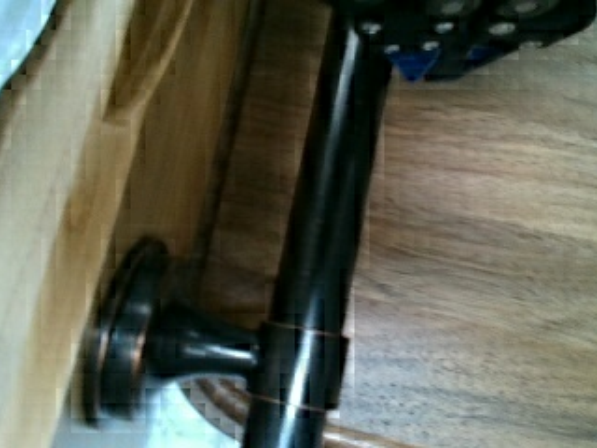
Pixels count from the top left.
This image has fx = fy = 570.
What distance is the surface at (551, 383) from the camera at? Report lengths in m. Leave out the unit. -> 0.219
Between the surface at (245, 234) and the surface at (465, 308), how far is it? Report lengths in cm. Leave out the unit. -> 9.2
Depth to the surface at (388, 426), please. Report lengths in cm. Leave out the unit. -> 21.6
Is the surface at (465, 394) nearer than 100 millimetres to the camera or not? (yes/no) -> no
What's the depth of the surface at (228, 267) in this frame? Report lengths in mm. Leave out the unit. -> 230
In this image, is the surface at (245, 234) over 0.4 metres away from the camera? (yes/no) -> no
